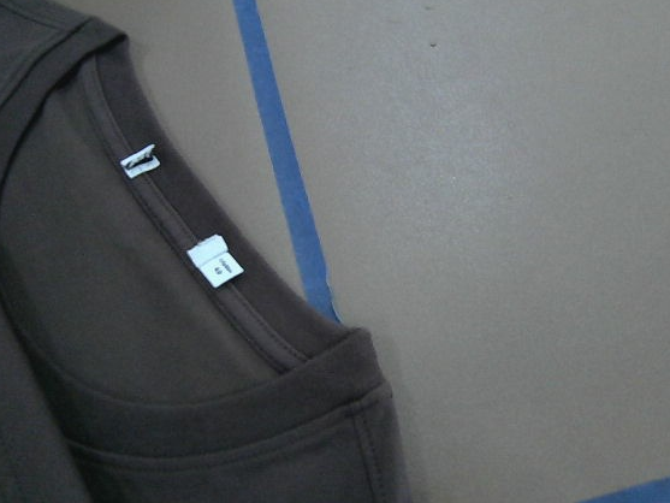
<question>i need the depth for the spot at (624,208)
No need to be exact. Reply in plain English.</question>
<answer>It's about 21 cm away.</answer>
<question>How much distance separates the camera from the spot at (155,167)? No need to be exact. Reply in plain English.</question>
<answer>Its depth is about 22 cm.</answer>
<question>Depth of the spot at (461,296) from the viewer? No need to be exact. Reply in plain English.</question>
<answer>Looks like 20 cm.</answer>
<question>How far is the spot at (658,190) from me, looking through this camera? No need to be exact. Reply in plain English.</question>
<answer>The camera is 21 cm from the spot at (658,190).</answer>
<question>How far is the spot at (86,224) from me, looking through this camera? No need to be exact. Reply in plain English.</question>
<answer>21 cm or so.</answer>
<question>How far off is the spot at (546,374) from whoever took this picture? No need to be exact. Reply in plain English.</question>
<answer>Roughly 18 cm.</answer>
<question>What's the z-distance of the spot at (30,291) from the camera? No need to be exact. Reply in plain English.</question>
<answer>Estimated at 20 cm.</answer>
